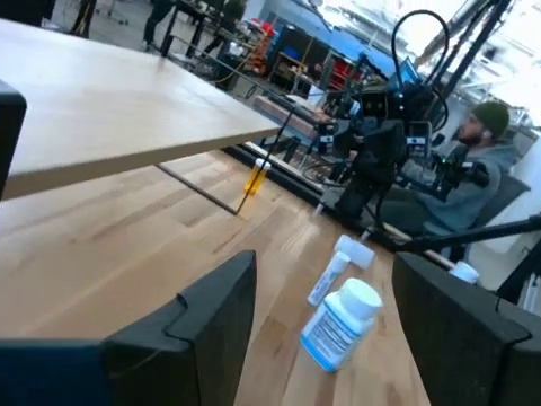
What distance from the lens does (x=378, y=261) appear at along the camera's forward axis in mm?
667

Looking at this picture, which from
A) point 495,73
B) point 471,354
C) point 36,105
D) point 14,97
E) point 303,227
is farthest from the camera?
point 495,73

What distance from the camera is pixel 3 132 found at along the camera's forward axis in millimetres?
125

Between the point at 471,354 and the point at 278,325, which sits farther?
the point at 278,325

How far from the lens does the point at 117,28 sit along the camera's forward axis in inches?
151.78

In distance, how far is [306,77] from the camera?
325.0cm

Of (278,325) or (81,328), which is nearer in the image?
(81,328)

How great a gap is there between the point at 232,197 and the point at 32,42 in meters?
0.353

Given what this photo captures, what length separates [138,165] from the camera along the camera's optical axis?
8.58 inches

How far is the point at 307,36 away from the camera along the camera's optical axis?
129.34 inches

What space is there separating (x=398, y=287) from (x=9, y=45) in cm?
30.0

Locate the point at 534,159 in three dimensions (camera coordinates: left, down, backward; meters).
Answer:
(-2.420, -0.398, -3.143)

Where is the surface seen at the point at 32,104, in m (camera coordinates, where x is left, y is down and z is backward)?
(0.124, -0.051, -0.200)

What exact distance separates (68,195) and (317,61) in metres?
3.236

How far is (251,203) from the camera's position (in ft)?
2.045

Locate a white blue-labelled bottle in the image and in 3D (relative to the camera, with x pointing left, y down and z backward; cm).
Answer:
(338, 323), at (-6.4, 11.3, -33.8)

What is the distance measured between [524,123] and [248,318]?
4446 mm

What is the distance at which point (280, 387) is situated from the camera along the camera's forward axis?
0.309 m
